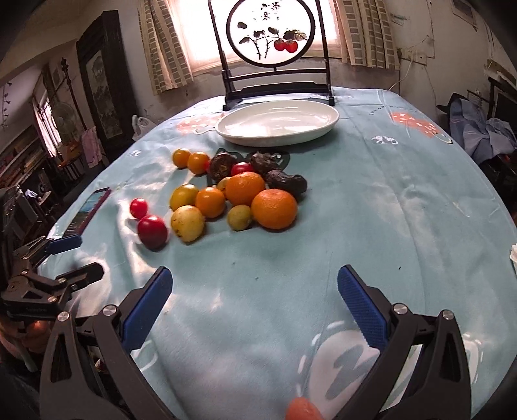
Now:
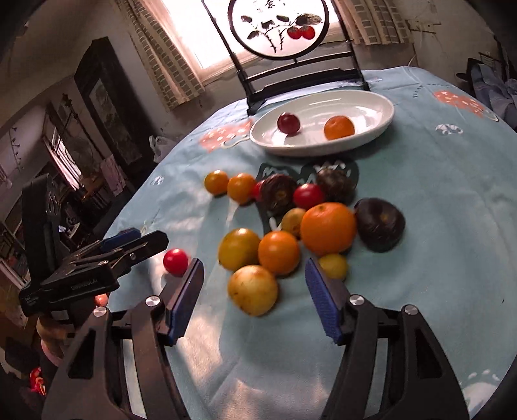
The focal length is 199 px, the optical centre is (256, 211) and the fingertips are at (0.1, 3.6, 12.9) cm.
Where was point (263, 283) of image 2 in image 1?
[194, 214]
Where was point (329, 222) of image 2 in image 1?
[244, 182]
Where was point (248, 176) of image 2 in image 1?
[205, 154]
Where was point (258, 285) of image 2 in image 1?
[190, 214]
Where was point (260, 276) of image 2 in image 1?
[193, 210]
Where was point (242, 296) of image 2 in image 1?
[178, 221]
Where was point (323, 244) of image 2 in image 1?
[238, 197]
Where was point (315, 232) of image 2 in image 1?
[233, 188]
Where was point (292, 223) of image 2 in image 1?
[223, 185]
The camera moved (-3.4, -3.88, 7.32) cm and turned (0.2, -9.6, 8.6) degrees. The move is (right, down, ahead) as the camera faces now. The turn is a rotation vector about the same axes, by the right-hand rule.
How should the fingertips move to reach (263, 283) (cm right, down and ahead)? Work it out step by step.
Same point in image 1: (194, 214)
Lens distortion: small
Without the rotation = (194, 214) rotated by (-0.2, 9.6, -8.6) degrees = (230, 221)
Parallax in y = 221 - 283 = -62 px
Pixels from centre = 221 - 211 = 10 px
Depth = (focal length * move down - pixels from centre * move ahead) / parallax = (199 * (-3.88) - 10 * 7.32) / (-62) = (-772.12 - 73.2) / (-62) = -845.32 / (-62) = 13.6 cm
Right of the camera: about 0.6 cm
Down from the camera: about 5.2 cm
Offset = (right, down, depth) - fingertips = (0.6, 5.2, 13.6) - (0.1, 3.6, 12.9) = (0.5, 1.6, 0.7) cm
Between the fingers? maybe
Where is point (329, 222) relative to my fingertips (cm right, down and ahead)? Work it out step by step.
Same point in image 1: (244, 182)
Lens distortion: small
Without the rotation = (244, 182) rotated by (-0.2, 9.6, -8.6) degrees = (273, 182)
Parallax in x = 273 - 329 = -56 px
Pixels from centre = 273 - 256 = 17 px
Depth = (focal length * move right - pixels from centre * move ahead) / parallax = (199 * (-3.4) - 17 * 7.32) / (-56) = (-676.6 - 124.44) / (-56) = -801.04 / (-56) = 14.3 cm
Right of the camera: about 5.5 cm
Down from the camera: about 0.9 cm
Offset = (right, down, depth) - fingertips = (5.5, 0.9, 14.3) - (0.1, 3.6, 12.9) = (5.4, -2.7, 1.4) cm
Between the fingers? no
